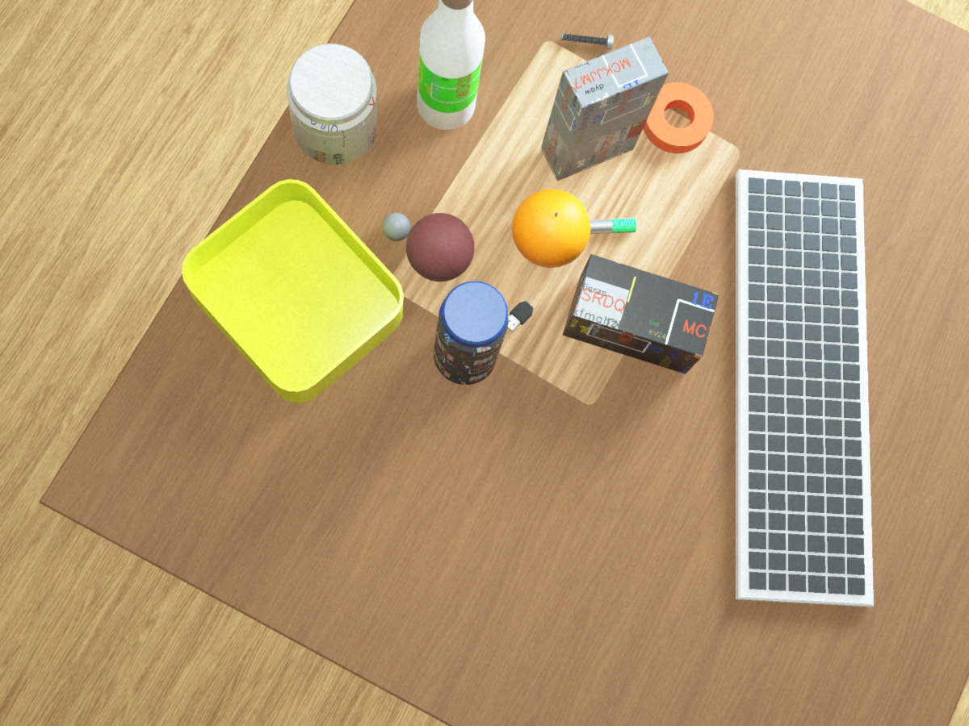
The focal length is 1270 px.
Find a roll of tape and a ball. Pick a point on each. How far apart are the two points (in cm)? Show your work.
Roll of tape: pixel (686, 103), depth ≈ 130.7 cm
Ball: pixel (440, 247), depth ≈ 119.8 cm
Difference across the image ≈ 29.6 cm
Depth difference = 130.7 − 119.8 = 10.9 cm
Total distance = √(difference across the image² + depth difference²) = √(29.6² + 10.9²) = 31.5 cm
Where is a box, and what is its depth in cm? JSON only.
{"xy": [602, 107], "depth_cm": 115.0}
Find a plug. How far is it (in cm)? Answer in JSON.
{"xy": [519, 315], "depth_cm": 124.6}
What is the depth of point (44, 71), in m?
2.143
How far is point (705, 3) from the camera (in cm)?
135.6
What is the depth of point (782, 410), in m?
1.234
